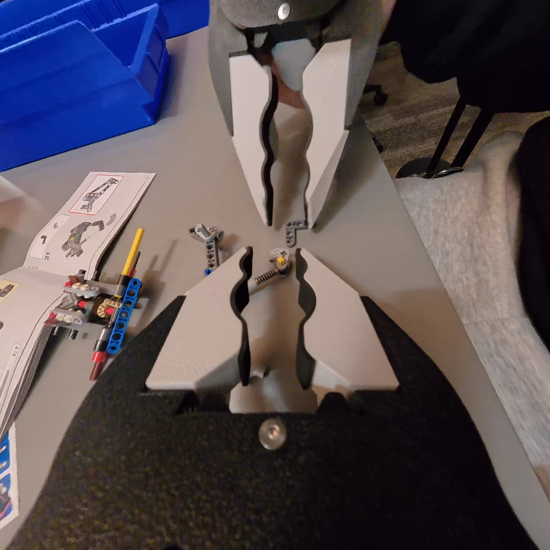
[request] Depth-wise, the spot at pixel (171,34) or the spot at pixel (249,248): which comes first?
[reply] spot at pixel (249,248)
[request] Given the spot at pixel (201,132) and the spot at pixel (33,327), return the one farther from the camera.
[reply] spot at pixel (201,132)
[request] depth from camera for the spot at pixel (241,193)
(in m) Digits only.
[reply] 0.220
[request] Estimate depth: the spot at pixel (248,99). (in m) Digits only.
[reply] 0.141
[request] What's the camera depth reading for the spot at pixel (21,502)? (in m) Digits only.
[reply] 0.150
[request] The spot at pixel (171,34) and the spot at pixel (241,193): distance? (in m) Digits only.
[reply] 0.513
